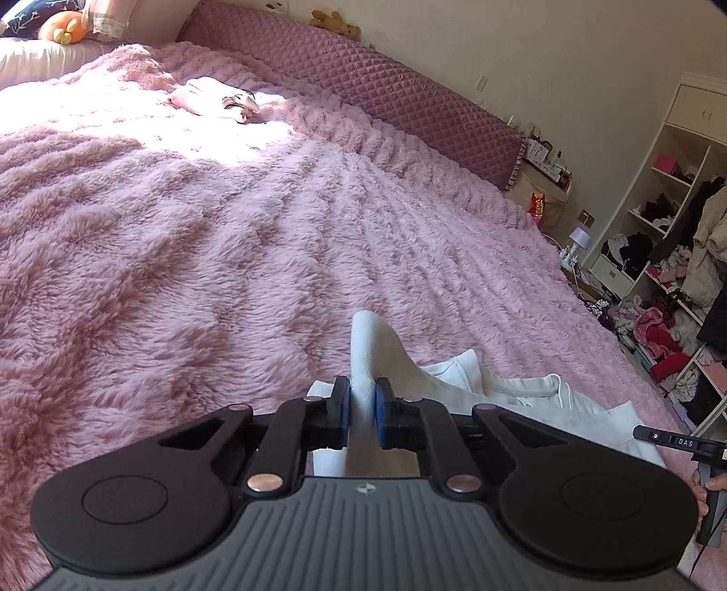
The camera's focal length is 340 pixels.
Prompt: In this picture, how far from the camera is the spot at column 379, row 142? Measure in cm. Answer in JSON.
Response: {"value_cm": 119.4}

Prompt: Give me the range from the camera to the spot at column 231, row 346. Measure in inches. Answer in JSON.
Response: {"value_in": 7.6}

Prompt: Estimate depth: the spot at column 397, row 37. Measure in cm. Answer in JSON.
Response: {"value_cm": 148.0}

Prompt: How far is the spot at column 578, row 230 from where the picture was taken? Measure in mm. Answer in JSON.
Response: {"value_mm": 1301}

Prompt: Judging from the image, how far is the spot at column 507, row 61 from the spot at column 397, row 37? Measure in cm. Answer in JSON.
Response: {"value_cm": 68.0}

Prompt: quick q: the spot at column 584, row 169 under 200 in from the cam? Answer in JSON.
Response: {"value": true}

